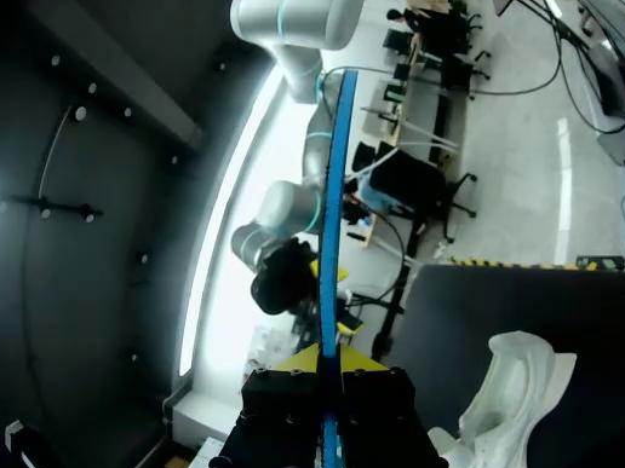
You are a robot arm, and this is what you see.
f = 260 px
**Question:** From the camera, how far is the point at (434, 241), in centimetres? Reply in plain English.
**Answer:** The z-distance from the camera to the point at (434, 241) is 252.1 centimetres.

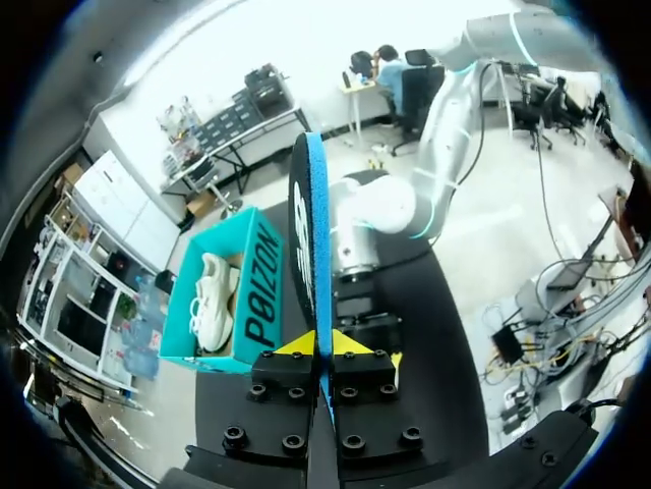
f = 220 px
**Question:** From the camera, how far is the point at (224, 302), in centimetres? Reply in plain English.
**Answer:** The z-distance from the camera to the point at (224, 302) is 54.6 centimetres.

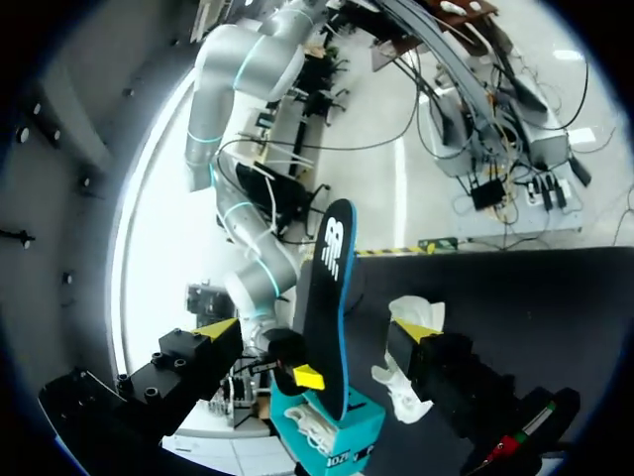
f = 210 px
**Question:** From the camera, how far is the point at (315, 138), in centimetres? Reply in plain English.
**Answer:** The z-distance from the camera to the point at (315, 138) is 309.3 centimetres.

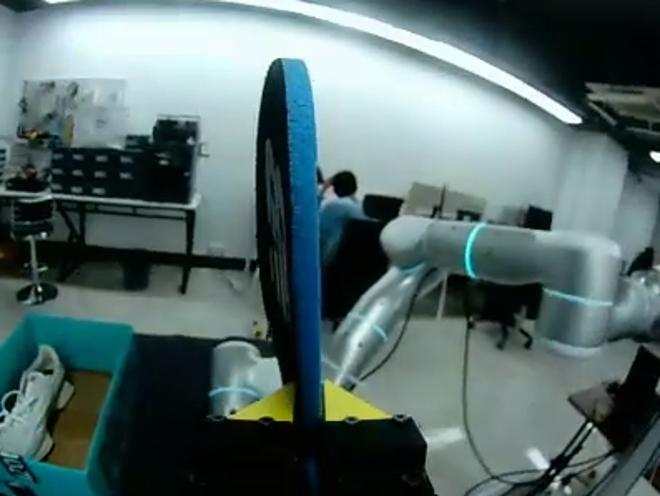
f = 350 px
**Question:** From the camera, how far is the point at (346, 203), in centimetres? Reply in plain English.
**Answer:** The z-distance from the camera to the point at (346, 203) is 231.2 centimetres.

